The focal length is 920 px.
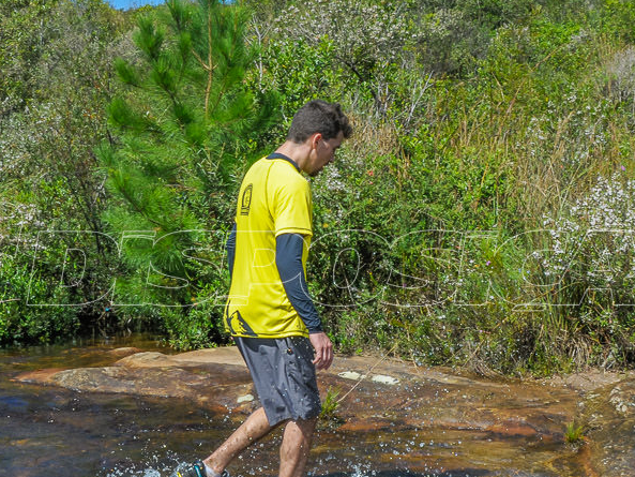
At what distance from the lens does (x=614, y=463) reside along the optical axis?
5274mm

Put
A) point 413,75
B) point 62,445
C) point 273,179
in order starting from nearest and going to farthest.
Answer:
point 273,179
point 62,445
point 413,75

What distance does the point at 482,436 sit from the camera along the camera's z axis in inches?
240

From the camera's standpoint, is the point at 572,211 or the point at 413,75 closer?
the point at 572,211

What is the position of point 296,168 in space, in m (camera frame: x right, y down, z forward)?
(-0.10, -0.32, 4.19)

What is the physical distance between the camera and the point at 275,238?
413 cm

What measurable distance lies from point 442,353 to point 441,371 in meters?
0.34

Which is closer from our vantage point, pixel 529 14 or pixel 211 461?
pixel 211 461

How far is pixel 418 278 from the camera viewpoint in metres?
8.21

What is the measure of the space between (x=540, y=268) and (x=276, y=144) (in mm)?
2948

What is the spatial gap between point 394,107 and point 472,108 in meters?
0.91

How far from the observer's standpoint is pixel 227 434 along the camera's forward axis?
6.24 metres

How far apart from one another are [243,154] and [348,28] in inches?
198

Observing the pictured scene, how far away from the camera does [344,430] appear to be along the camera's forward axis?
6327 mm

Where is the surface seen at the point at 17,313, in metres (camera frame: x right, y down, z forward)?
(-3.18, 0.79, 9.72)

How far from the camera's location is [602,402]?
6496mm

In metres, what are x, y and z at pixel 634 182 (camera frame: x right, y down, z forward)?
(2.61, -0.46, 7.63)

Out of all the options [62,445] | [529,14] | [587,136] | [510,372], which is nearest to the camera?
[62,445]

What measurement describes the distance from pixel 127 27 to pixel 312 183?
15536mm

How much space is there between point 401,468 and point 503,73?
328 inches

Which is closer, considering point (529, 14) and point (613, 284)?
point (613, 284)

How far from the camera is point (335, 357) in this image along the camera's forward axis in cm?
796

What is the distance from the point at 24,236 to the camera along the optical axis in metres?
9.81
